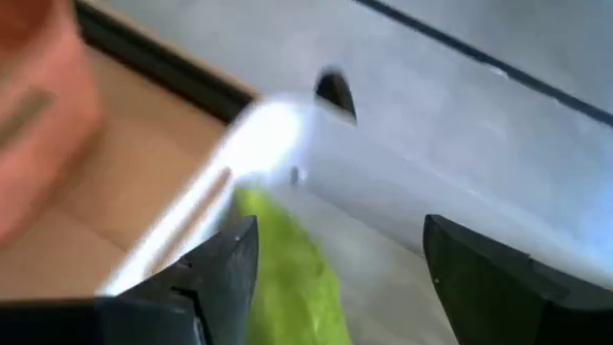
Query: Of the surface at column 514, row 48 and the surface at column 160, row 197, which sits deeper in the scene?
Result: the surface at column 514, row 48
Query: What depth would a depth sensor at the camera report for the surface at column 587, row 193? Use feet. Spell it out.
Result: four feet
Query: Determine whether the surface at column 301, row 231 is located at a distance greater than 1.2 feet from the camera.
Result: no
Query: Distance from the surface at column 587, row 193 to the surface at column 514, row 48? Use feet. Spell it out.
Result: two feet
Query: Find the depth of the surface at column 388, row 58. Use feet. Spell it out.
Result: five feet
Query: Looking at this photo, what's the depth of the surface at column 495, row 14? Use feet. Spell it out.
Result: five feet
